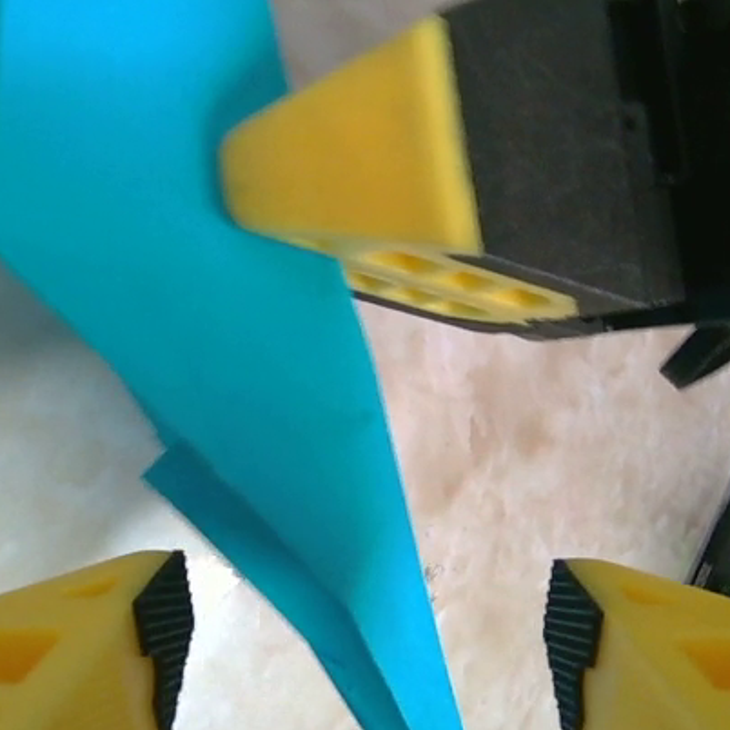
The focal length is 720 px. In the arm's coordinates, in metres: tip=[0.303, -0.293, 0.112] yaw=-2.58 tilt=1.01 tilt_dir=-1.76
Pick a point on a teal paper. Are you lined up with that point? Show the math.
Teal paper: pixel (108, 13)
Going straight down, the gripper lands at: (248, 573)
Gap right in the picture: about -0.032 m
Gap up in the picture: about 0.081 m
Picture right, in the arm's axes = (cos(yaw), sin(yaw)) = (cos(-2.58), sin(-2.58)) = (-0.846, -0.533)
Picture up, in the arm's axes = (-sin(yaw), cos(yaw)) = (0.533, -0.846)
Move = gap right * picture right + gap up * picture up = -0.032 * (-0.846, -0.533) + 0.081 * (0.533, -0.846) = (0.070, -0.051) m
Goal = tip + move = (0.303, -0.293) + (0.070, -0.051) = (0.373, -0.344) m
Length of the move = sqrt(0.070^2 + (-0.051)^2) = 0.087 m
Lined up (within 0.02 m)? 0.087 >= 0.02, so no
